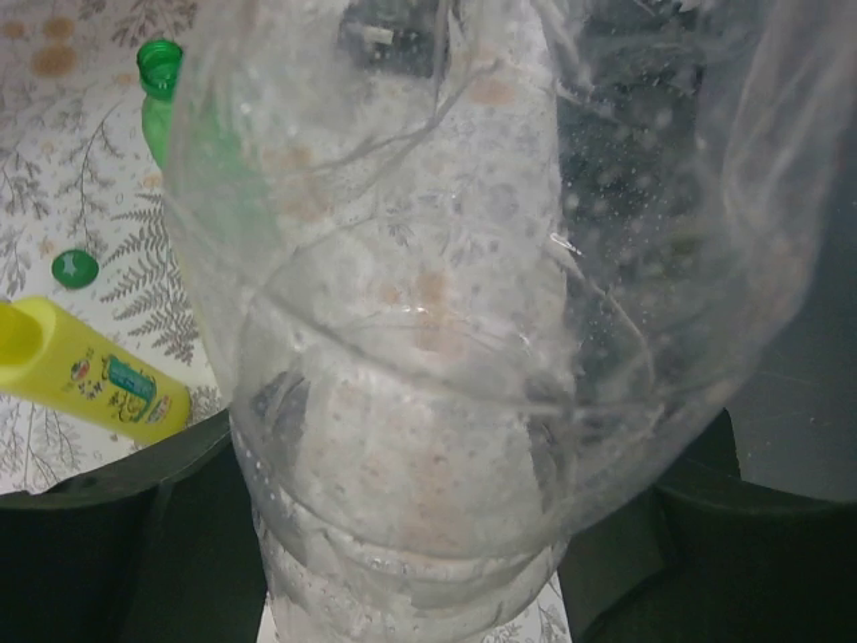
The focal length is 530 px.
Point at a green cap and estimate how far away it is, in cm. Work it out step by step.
Position in the image: (158, 56)
Opposite edges: (151, 96), (163, 39)
Size in the image = sqrt((163 - 151)**2 + (96 - 39)**2) = 58 px
True size ~ 3.2 cm
Depth = focal length * true size / size in the image = 530 * 3.2 / 58 = 29.2 cm
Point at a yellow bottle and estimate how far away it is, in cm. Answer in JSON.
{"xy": [58, 365], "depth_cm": 23.2}
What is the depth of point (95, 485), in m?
0.075
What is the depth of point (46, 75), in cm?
46.9
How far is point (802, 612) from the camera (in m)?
0.046
